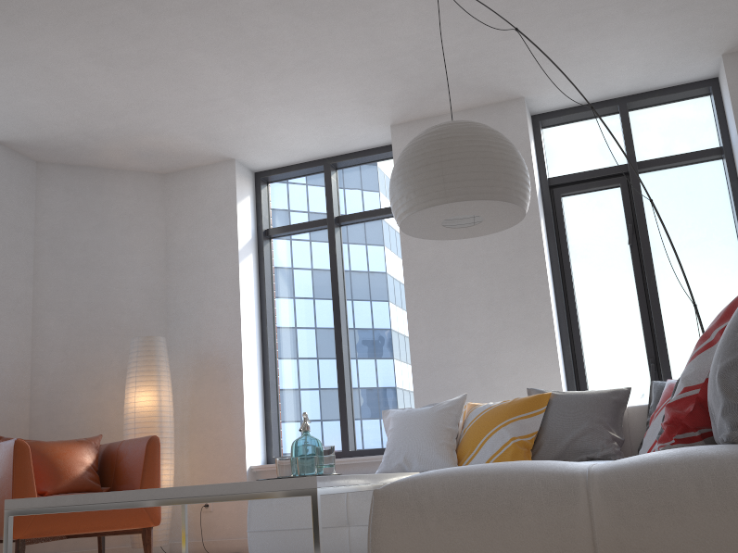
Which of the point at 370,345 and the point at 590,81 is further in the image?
the point at 370,345

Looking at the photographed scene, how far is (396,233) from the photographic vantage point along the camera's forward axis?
6.46m

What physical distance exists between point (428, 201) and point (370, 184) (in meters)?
3.39

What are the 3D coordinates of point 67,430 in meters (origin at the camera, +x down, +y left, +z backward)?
(1.11, 2.18, -5.91)

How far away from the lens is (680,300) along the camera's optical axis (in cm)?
568

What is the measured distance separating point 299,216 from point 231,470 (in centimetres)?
211

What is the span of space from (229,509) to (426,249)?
2.36 meters

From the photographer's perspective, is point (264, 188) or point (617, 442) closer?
point (617, 442)

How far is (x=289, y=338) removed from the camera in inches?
259

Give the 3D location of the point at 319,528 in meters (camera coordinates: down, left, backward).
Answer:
(0.70, 0.14, -2.28)

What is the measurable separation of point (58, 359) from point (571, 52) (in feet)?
13.7

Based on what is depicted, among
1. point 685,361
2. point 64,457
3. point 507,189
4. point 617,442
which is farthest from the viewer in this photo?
point 685,361

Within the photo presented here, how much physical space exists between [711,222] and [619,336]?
101 cm

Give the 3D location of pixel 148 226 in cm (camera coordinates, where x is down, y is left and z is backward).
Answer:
(-40, 177, -657)

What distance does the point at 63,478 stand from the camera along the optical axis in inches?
192

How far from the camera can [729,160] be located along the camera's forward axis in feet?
18.5

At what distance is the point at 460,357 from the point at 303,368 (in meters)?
1.44

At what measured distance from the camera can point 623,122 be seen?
19.5ft

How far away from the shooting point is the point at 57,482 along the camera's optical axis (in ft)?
15.9

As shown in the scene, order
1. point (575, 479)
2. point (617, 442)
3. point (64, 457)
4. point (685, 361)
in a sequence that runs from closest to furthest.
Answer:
point (575, 479) < point (617, 442) < point (64, 457) < point (685, 361)

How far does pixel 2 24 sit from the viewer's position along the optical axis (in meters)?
4.48

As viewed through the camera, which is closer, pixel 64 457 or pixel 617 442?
pixel 617 442

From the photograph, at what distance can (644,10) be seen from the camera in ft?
16.0
